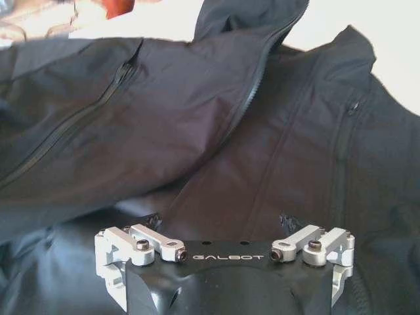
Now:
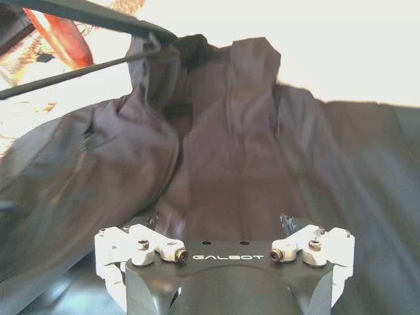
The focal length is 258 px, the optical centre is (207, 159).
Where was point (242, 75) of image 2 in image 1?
[326, 74]
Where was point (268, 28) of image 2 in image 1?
hidden
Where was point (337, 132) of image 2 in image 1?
out of view
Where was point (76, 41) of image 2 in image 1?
out of view
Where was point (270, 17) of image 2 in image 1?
hidden
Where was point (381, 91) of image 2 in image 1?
out of view
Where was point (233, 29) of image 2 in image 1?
[305, 33]
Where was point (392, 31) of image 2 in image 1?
out of view
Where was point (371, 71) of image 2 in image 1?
out of view
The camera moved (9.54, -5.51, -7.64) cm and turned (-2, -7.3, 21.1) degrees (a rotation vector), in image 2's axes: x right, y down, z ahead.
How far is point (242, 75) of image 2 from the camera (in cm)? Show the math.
Match in image 1: (326, 74)
Lens distortion: small
Without the rotation = (326, 74) rotated by (2, 7.3, -21.1) degrees = (325, 12)
Shift in x = 325 - 242 = 83 px
Pixels from centre = 325 - 207 = 118 px
Depth = (focal length * move right - pixels from centre * move ahead) / shift = (258 * 9.54 - 118 * (-7.64)) / 83 = (2461.32 - (-901.52)) / 83 = 3362.84 / 83 = 40.5 cm
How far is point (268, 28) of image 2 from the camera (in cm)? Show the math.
Match in image 1: hidden, so can't triangulate
Depth by eye ≈ 53.6 cm
